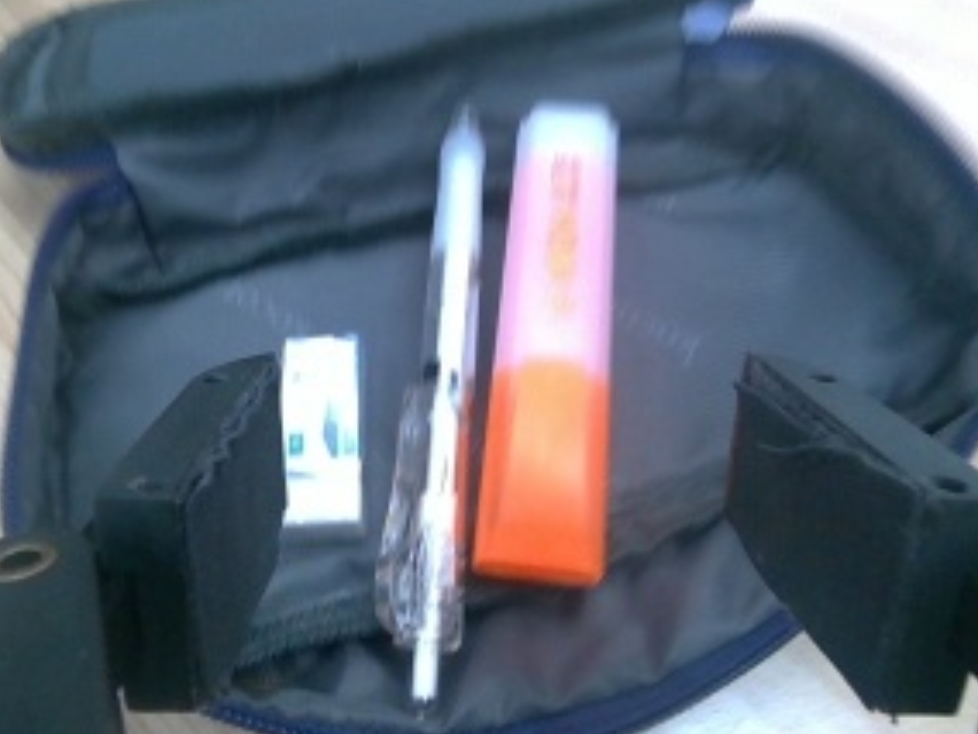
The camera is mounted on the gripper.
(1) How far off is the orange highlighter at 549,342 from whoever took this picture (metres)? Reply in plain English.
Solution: The orange highlighter at 549,342 appears at a camera distance of 0.154 m.
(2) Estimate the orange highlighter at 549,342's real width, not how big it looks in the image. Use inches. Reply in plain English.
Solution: The orange highlighter at 549,342 has a width of 0.9 in.
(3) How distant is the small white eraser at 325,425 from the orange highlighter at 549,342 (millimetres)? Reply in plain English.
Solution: The orange highlighter at 549,342 and the small white eraser at 325,425 sit about 50 mm from each other.
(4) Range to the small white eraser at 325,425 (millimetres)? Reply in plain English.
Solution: The distance between the lens and the small white eraser at 325,425 is 158 mm.
